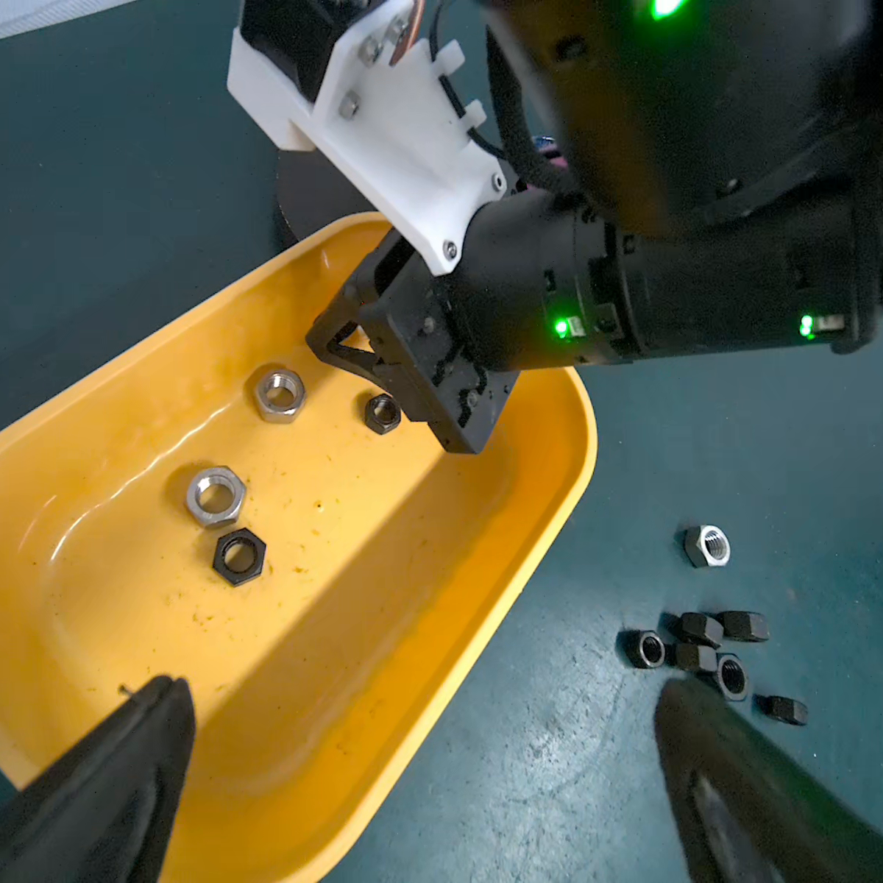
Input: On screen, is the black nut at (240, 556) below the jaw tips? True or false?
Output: False.
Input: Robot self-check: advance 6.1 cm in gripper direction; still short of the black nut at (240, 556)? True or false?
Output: True.
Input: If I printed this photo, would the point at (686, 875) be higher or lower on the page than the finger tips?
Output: Lower.
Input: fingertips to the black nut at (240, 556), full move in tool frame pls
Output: Left 3.3 in, down 2.4 in and forward 4.4 in.
